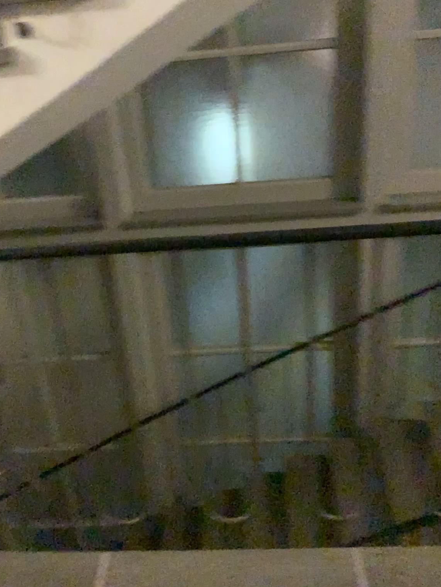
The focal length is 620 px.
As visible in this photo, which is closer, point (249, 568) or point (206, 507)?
point (249, 568)

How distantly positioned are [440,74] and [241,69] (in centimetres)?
118

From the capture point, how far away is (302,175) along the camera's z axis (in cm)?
399

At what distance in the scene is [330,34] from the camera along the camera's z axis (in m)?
3.61

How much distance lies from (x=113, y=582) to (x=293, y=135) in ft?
9.72

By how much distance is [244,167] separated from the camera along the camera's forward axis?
4024 mm

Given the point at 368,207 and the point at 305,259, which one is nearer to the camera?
the point at 368,207

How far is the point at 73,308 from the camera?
173 inches

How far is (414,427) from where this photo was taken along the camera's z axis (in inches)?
169

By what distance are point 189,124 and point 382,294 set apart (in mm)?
1820

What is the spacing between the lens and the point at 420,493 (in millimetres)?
3818

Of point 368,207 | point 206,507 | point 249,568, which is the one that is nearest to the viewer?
point 249,568

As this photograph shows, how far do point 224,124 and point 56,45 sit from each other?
2.16m

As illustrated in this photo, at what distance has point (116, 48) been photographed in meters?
1.86

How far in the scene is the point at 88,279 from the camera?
432 centimetres

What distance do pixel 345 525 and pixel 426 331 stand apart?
4.77ft

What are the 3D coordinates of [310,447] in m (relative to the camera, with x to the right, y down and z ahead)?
(0.68, 1.16, 4.78)

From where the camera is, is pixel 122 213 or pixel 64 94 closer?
pixel 64 94

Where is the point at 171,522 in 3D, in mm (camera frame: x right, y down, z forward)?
(-360, 1687, 4634)

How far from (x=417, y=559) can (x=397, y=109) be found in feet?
9.32

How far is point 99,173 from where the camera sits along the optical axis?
395cm

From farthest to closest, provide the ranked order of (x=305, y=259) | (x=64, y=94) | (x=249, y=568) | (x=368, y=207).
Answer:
(x=305, y=259) > (x=368, y=207) > (x=64, y=94) > (x=249, y=568)

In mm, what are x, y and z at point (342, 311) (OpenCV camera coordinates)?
(868, 127, 4451)
